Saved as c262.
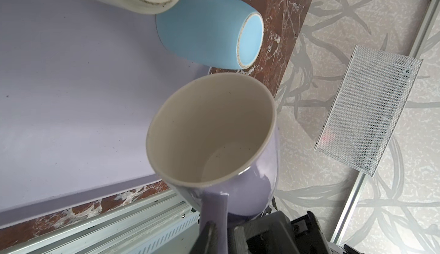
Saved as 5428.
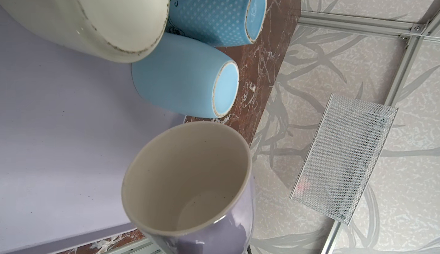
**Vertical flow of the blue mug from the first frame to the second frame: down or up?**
Down

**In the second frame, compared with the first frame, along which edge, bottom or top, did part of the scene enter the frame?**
Top

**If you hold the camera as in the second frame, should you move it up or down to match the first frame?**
Down

